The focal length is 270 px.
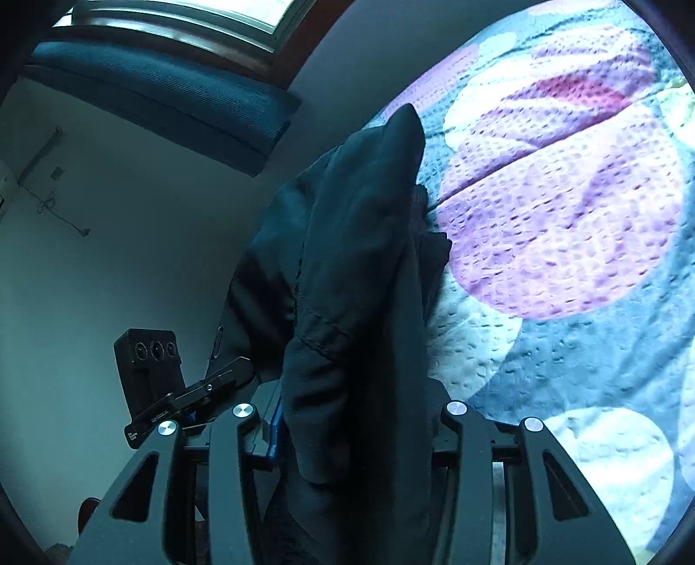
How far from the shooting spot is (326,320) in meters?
0.088

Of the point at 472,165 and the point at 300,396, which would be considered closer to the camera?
the point at 300,396

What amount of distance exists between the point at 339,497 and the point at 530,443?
0.072m

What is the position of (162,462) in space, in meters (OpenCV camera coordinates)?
(-0.053, 0.046, 0.051)

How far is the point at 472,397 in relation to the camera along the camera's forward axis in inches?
4.41

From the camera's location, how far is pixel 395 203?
97mm

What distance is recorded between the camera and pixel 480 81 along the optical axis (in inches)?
6.52

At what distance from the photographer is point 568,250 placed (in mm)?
91

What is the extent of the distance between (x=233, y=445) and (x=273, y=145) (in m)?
0.644

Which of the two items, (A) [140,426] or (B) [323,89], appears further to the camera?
(B) [323,89]

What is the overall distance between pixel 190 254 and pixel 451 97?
1.233 meters

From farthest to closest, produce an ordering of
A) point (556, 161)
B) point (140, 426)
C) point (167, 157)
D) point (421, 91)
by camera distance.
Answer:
point (167, 157)
point (421, 91)
point (140, 426)
point (556, 161)

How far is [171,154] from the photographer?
77.4cm

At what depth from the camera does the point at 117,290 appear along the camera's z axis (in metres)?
0.867

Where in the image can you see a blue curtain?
(165, 95)

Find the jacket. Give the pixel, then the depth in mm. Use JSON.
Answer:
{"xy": [360, 260], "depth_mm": 90}

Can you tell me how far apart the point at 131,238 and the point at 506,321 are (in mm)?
1374

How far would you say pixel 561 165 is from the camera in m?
0.099

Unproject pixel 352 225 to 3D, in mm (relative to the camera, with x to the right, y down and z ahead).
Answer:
(1, -25, 93)
